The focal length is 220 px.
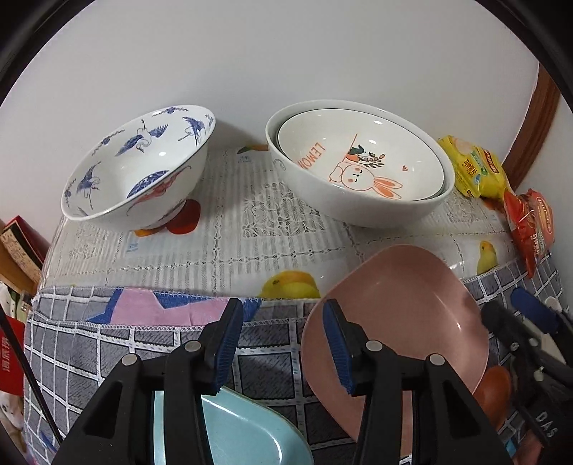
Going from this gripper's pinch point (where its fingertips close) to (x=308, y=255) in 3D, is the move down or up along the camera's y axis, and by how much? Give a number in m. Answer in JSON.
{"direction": "up", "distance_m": 0.029}

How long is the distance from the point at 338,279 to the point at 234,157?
20.7 centimetres

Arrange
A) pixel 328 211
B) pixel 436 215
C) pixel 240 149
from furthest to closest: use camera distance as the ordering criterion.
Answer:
pixel 240 149 > pixel 436 215 > pixel 328 211

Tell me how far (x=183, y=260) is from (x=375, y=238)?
17.8cm

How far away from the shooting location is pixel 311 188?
0.156 meters

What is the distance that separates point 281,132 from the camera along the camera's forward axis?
20.5 cm

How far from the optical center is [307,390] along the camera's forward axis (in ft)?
0.421

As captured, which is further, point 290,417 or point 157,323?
point 157,323

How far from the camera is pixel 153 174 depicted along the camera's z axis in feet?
0.755

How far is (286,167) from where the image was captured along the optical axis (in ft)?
0.524

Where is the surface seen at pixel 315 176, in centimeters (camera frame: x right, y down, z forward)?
(2.2, -4.9, 14.3)

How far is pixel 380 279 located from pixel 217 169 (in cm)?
22.6

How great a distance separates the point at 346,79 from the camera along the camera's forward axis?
0.713 ft

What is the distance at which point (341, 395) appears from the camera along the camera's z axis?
0.371 ft

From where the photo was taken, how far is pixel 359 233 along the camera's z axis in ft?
0.658

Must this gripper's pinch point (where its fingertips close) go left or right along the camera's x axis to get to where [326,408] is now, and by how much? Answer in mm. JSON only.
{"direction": "right", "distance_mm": 25}

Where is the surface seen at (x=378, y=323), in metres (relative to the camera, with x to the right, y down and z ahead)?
(0.071, 0.056, 0.147)

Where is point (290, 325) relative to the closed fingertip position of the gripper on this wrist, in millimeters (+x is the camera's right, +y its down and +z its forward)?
(5, 19, 19)

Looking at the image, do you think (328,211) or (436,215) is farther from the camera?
(436,215)

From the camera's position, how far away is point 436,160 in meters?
0.185

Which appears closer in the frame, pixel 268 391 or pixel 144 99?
pixel 268 391

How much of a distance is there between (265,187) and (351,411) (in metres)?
0.225

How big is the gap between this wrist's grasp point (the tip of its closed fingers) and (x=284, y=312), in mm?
25

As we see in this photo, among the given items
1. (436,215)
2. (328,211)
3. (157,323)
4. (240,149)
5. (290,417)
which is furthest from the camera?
(240,149)

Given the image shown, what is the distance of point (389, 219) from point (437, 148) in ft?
0.442

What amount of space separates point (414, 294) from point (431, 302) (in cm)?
1.8

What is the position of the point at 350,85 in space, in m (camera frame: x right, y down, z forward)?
(0.090, -0.218, 0.224)
